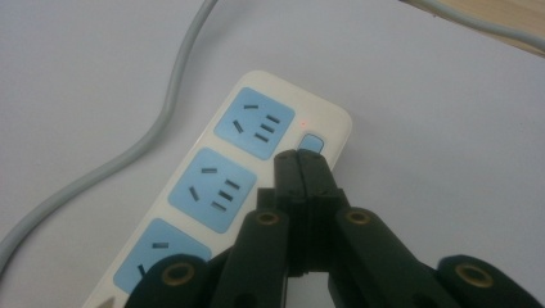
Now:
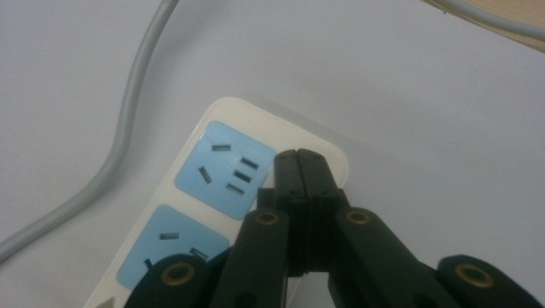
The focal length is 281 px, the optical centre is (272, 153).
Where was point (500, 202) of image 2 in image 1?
[485, 168]
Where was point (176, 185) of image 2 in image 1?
[215, 133]
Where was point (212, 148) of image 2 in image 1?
[244, 107]
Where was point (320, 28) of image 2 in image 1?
[331, 27]
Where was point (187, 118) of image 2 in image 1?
[220, 93]
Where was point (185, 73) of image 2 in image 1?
[220, 59]
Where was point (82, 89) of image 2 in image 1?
[137, 69]
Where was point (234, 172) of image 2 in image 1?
[261, 125]
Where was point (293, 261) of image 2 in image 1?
on the gripper
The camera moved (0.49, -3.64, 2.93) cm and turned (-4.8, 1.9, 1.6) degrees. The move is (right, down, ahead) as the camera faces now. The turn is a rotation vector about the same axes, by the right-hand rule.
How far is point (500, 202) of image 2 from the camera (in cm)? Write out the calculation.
In image 1: (485, 168)
Lens distortion: small
Corrected for the turn = (485, 168) rotated by (4.8, -1.9, -1.6) degrees = (471, 139)
Parallax in y = 139 - 202 = -63 px
Pixels from centre = 139 - 153 = -14 px
Depth = (focal length * move down - pixels from centre * move ahead) / parallax = (281 * (-3.64) - (-14) * 2.93) / (-63) = (-1022.84 - (-41.02)) / (-63) = -981.82 / (-63) = 15.6 cm
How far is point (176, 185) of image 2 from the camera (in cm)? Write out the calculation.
In image 1: (215, 133)
Lens distortion: small
Corrected for the turn = (215, 133) rotated by (4.8, -1.9, -1.6) degrees = (204, 111)
Parallax in y = 111 - 185 = -74 px
Pixels from centre = 111 - 153 = -42 px
Depth = (focal length * move down - pixels from centre * move ahead) / parallax = (281 * (-3.64) - (-42) * 2.93) / (-74) = (-1022.84 - (-123.06)) / (-74) = -899.78 / (-74) = 12.2 cm
